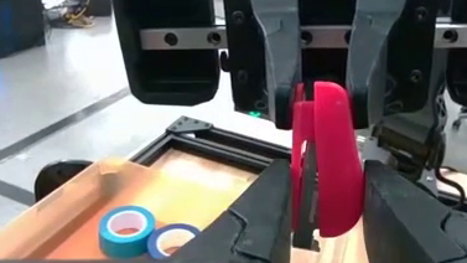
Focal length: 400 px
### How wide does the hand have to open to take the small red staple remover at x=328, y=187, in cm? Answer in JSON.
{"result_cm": 1.8}

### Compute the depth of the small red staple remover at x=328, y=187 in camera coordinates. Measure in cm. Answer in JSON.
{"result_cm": 10.1}

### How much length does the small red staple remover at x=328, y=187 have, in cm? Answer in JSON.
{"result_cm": 3.9}

